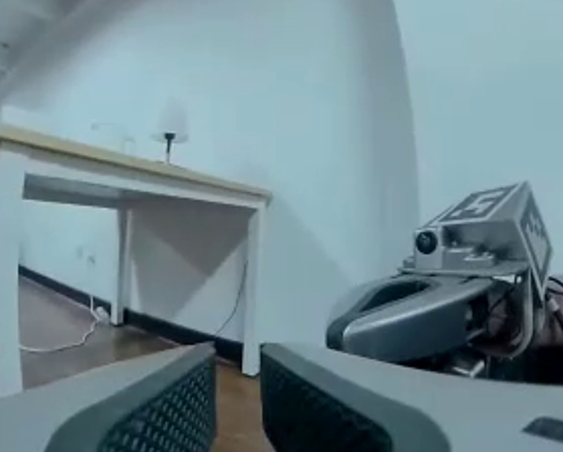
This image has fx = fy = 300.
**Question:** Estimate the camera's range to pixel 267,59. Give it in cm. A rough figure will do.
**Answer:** 128 cm

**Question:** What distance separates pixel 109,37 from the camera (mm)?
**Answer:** 1885 mm

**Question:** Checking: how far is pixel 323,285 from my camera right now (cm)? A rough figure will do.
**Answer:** 118 cm

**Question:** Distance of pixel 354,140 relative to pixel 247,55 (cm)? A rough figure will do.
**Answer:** 70 cm

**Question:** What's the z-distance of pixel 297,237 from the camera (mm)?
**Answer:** 1221 mm

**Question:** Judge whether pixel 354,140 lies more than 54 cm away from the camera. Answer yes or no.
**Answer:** yes

